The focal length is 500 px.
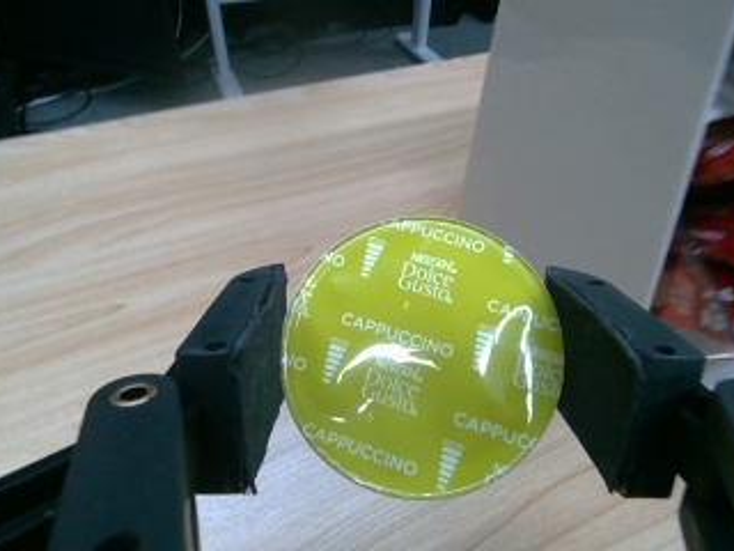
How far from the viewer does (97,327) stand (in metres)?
0.229

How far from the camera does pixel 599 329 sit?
79 millimetres

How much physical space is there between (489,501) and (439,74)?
1.111 ft

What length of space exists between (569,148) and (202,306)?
0.175 m

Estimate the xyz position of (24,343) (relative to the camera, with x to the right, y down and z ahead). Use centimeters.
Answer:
(-15.5, 3.1, 22.1)

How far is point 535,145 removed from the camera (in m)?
0.189

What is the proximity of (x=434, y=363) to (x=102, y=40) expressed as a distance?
1.609m

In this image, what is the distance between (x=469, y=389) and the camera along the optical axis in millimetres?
85

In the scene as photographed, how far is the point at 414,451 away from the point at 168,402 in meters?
0.042

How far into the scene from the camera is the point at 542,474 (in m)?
0.192

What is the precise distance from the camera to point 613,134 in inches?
6.05

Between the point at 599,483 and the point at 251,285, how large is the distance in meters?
0.169

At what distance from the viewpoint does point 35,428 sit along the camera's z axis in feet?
0.640

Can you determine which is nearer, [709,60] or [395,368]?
[395,368]

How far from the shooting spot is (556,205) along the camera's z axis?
0.188 metres

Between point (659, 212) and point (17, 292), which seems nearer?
point (659, 212)

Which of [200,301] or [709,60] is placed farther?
[200,301]

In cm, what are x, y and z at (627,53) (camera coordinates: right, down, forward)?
(7.4, -6.3, 14.2)

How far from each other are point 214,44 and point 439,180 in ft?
4.729

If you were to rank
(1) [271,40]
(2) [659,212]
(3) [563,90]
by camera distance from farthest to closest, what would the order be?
(1) [271,40], (3) [563,90], (2) [659,212]

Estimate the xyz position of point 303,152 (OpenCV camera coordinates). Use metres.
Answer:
(-0.042, -0.081, 0.329)

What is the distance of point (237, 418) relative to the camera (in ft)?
0.233

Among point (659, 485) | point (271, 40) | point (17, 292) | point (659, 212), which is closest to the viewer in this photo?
point (659, 485)
